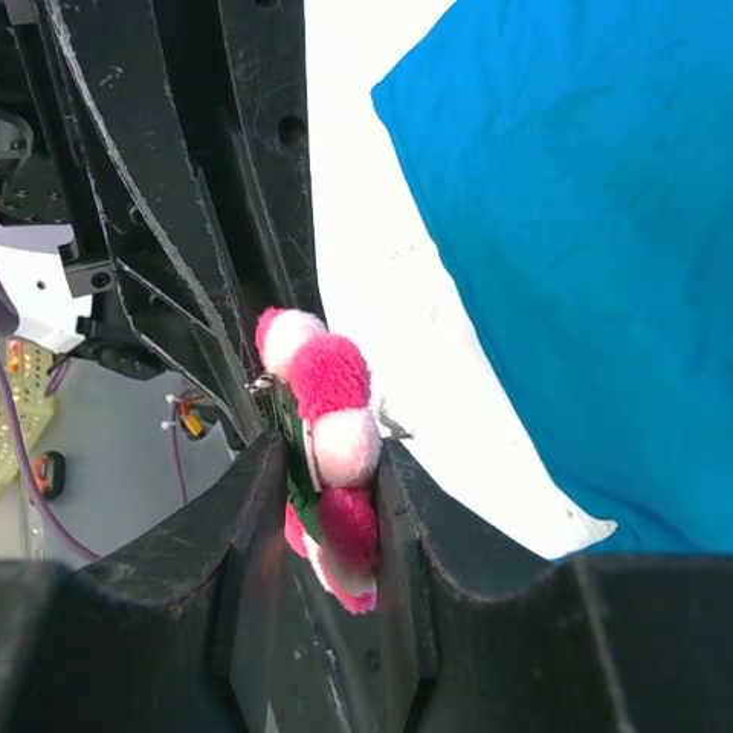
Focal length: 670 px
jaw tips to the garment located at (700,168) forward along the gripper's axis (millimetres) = 196
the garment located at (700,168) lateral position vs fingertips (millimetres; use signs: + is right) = +177
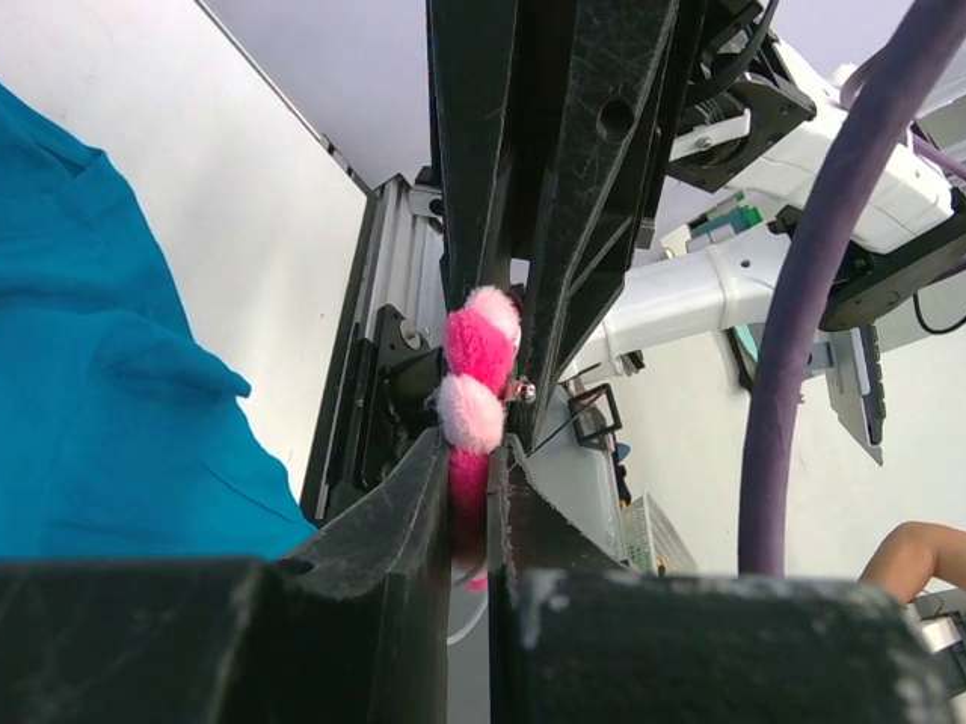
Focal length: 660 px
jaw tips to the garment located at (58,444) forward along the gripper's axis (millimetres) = 76
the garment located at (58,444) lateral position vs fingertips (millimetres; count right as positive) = -194
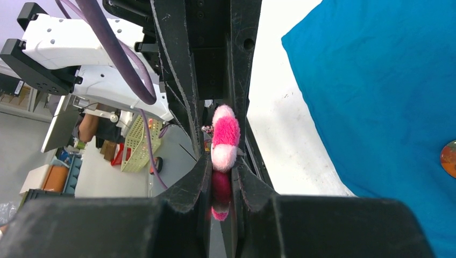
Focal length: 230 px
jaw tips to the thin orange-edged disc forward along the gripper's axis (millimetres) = 52
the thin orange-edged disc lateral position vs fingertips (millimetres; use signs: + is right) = +232
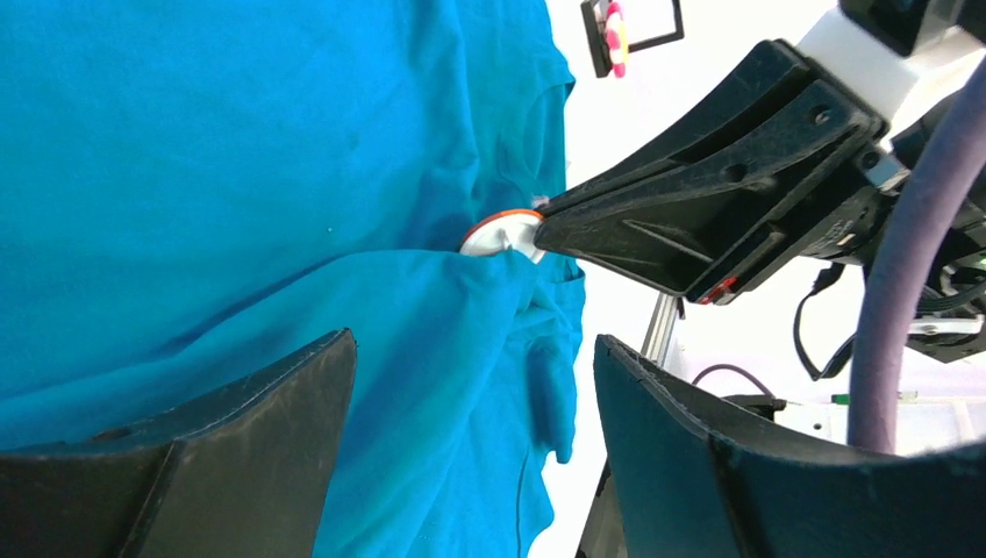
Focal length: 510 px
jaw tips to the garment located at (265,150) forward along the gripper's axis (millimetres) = 58
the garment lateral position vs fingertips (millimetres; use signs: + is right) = -71
